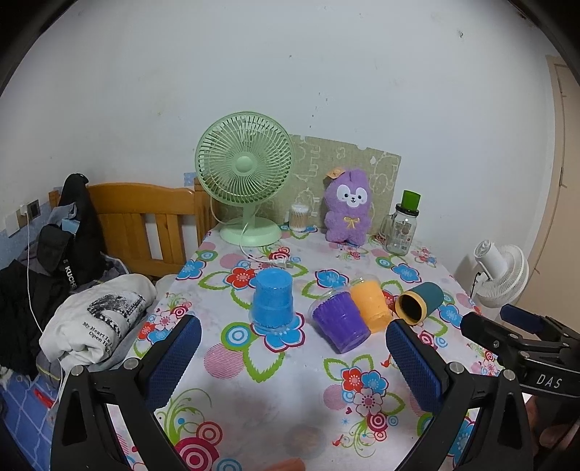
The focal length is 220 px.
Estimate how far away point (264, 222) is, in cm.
66.4
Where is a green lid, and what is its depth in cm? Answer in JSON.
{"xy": [410, 200], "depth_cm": 54.8}
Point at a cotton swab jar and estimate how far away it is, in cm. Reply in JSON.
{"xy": [299, 217], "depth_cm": 67.1}
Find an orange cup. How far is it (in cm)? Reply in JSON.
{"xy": [369, 304], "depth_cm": 33.2}
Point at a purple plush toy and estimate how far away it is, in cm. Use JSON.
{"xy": [348, 210], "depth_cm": 60.5}
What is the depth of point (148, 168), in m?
0.61
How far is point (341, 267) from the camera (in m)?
0.53
